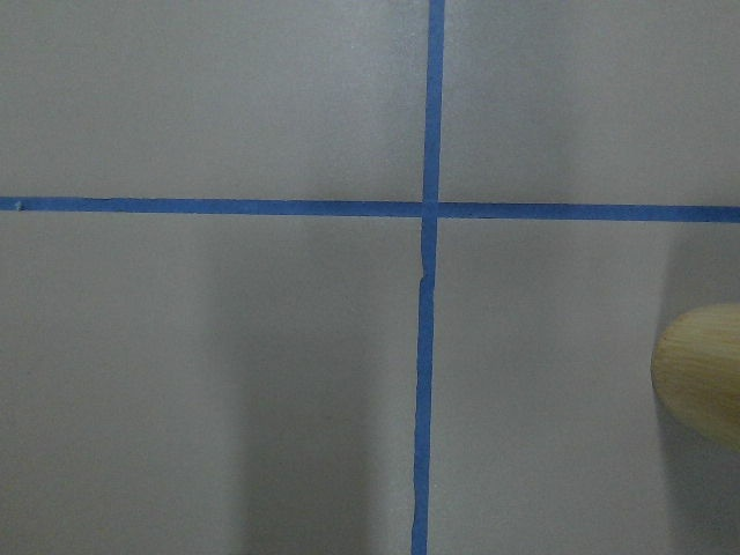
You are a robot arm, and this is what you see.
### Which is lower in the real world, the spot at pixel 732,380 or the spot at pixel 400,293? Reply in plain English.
It's the spot at pixel 400,293.

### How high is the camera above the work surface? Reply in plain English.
It's 0.351 m up.

